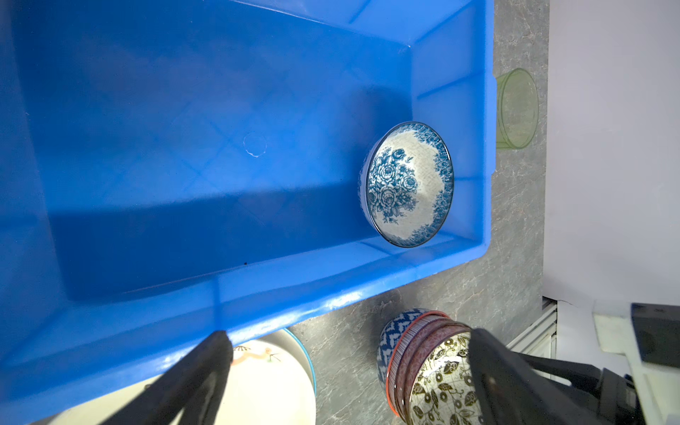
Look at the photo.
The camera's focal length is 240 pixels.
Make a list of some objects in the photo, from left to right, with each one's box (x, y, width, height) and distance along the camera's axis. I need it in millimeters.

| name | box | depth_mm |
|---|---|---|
| blue plastic bin | [0, 0, 496, 424] | 192 |
| white plate | [49, 340, 267, 85] | 213 |
| patterned ceramic bowl | [359, 121, 95, 127] | 287 |
| patterned ceramic bowl | [376, 308, 67, 83] | 277 |
| patterned ceramic bowl | [401, 322, 70, 102] | 232 |
| green plastic cup | [496, 68, 42, 81] | 268 |

